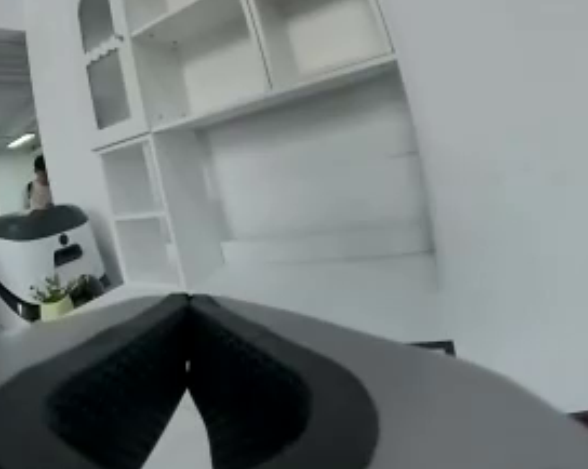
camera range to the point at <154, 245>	121.6 cm
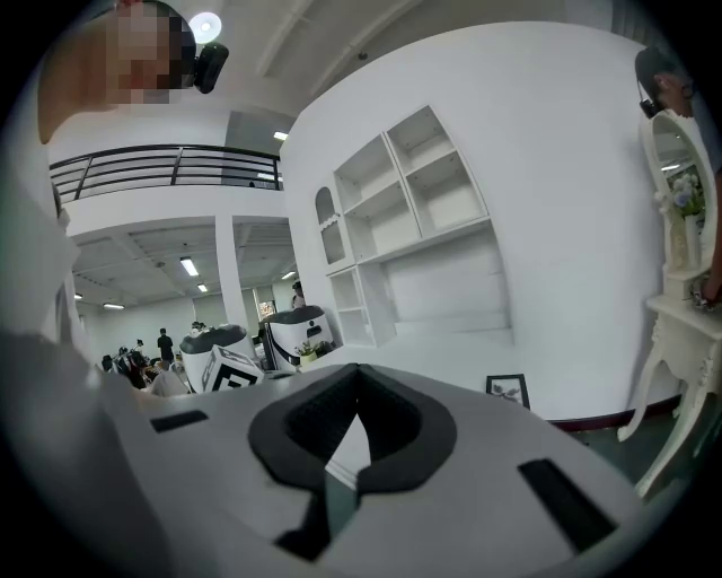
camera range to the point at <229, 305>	160.2 cm
